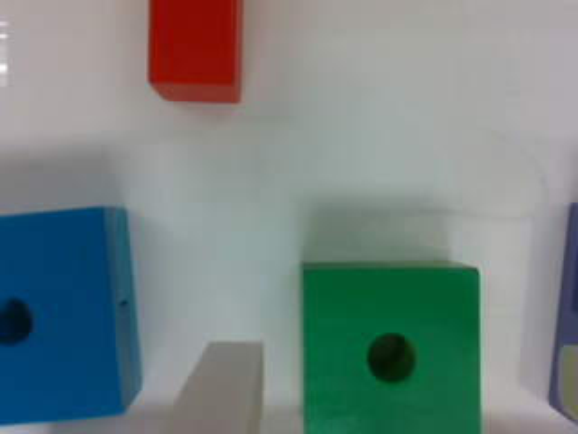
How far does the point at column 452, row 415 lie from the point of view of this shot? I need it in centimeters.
Around 18.8 cm.
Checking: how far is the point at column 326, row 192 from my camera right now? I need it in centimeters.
Its depth is about 21.6 cm.
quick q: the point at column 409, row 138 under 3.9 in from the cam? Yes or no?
No.
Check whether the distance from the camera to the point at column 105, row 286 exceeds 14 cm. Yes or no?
Yes.
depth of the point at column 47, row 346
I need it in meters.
0.186 m from the camera.
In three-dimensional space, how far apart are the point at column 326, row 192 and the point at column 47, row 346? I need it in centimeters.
Looks like 11.2 cm.
